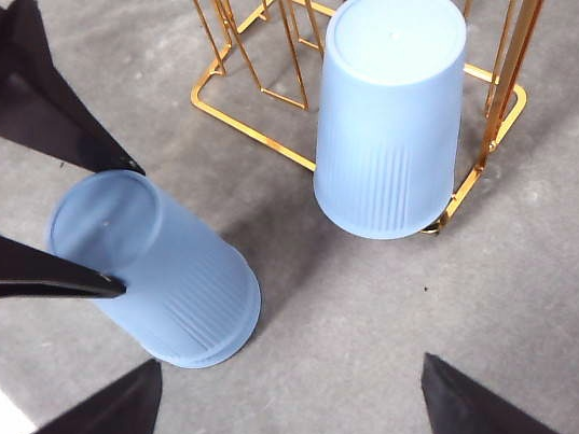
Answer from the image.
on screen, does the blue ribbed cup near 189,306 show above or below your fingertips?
In the photo, the blue ribbed cup near 189,306 is above the fingertips.

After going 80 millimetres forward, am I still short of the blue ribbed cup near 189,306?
Yes

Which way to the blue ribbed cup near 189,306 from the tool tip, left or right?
Confirmed: left.

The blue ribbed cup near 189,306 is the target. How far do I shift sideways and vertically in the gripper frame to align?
The gripper should go 53 millimetres to the left and 40 millimetres down.

